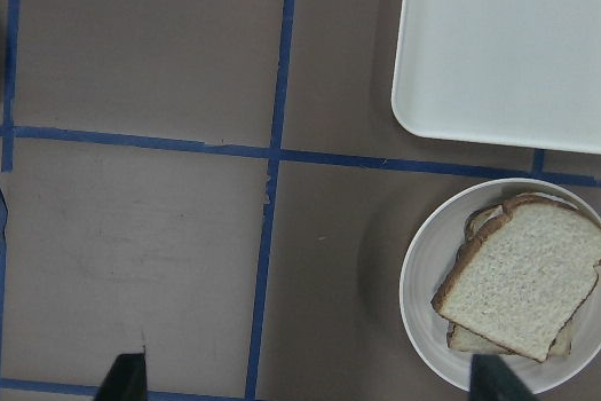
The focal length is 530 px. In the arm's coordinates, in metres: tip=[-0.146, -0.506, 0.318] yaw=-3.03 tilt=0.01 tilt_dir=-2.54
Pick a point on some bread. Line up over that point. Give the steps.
Bread: pixel (523, 274)
Spot straight below the gripper: (273, 203)
Error right in the image ≈ 0.214 m
Error up in the image ≈ -0.058 m
Image right, in the arm's axes = (cos(yaw), sin(yaw)) = (cos(-3.03), sin(-3.03)) = (-0.994, -0.111)
Image up, in the arm's axes = (-sin(yaw), cos(yaw)) = (0.111, -0.994)
Move = error right × image right + error up × image up = 0.214 × (-0.994, -0.111) + (-0.058) × (0.111, -0.994) = (-0.219, 0.034) m
New position = tip + move = (-0.146, -0.506) + (-0.219, 0.034) = (-0.365, -0.472) m
Length of the move = √((-0.219)² + 0.034²) = 0.222 m
Lined up already (within 0.02 m)? 0.222 ≥ 0.02, so no
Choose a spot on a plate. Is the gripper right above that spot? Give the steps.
Plate: pixel (439, 237)
Spot straight below the gripper: (273, 203)
Error right in the image ≈ 0.150 m
Error up in the image ≈ -0.032 m
Image right, in the arm's axes = (cos(yaw), sin(yaw)) = (cos(-3.03), sin(-3.03)) = (-0.994, -0.111)
Image up, in the arm's axes = (-sin(yaw), cos(yaw)) = (0.111, -0.994)
Move = error right × image right + error up × image up = 0.150 × (-0.994, -0.111) + (-0.032) × (0.111, -0.994) = (-0.153, 0.015) m
New position = tip + move = (-0.146, -0.506) + (-0.153, 0.015) = (-0.299, -0.491) m
Length of the move = √((-0.153)² + 0.015²) = 0.154 m
Lined up (within 0.02 m)? 0.154 ≥ 0.02, so no
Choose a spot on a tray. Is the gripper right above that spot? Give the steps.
Tray: pixel (513, 39)
Spot straight below the gripper: (273, 203)
Error right in the image ≈ 0.214 m
Error up in the image ≈ 0.145 m
Image right, in the arm's axes = (cos(yaw), sin(yaw)) = (cos(-3.03), sin(-3.03)) = (-0.994, -0.111)
Image up, in the arm's axes = (-sin(yaw), cos(yaw)) = (0.111, -0.994)
Move = error right × image right + error up × image up = 0.214 × (-0.994, -0.111) + 0.145 × (0.111, -0.994) = (-0.197, -0.168) m
New position = tip + move = (-0.146, -0.506) + (-0.197, -0.168) = (-0.343, -0.674) m
Length of the move = √((-0.197)² + (-0.168)²) = 0.259 m
Lined up (within 0.02 m)? 0.259 ≥ 0.02, so no
